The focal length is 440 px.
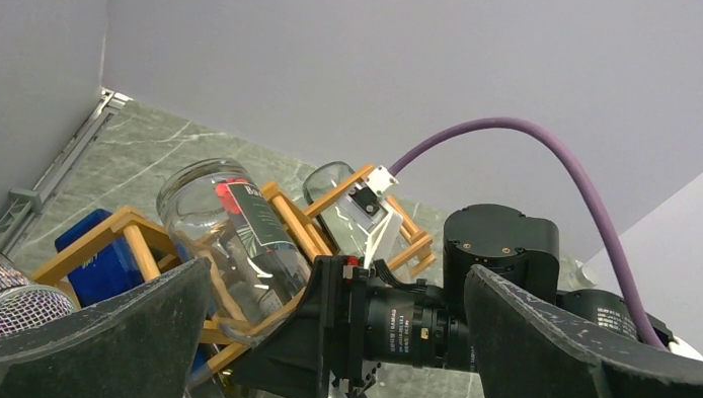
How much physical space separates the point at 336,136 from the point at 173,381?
0.792m

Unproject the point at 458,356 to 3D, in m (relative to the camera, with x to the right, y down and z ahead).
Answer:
(0.072, 0.107, 0.291)

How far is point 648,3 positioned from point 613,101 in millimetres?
177

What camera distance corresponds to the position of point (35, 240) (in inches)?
22.50

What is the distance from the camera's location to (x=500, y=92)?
0.822 m

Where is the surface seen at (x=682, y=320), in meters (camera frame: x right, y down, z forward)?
(0.677, 0.248, 0.870)

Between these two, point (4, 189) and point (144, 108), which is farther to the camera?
point (144, 108)

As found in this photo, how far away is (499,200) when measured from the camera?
0.998 m

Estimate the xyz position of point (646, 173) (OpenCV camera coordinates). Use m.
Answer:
(0.643, -0.055, 0.942)

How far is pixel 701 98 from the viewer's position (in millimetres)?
822

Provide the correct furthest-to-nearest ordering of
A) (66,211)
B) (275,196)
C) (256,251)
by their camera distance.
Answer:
(66,211)
(275,196)
(256,251)

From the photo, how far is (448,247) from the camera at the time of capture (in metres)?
0.261

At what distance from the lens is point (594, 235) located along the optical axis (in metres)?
1.074

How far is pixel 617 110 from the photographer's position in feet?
2.762

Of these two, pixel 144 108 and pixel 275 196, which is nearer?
pixel 275 196

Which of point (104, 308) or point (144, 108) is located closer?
point (104, 308)

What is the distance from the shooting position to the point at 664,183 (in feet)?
3.144

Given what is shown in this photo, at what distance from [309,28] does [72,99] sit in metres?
0.400

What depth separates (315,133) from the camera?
2.905ft

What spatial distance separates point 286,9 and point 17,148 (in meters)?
0.440

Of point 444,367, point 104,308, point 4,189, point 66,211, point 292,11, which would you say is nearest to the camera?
point 104,308

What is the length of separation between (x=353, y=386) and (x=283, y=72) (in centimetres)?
62.9

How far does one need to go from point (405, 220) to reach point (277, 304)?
0.228 meters
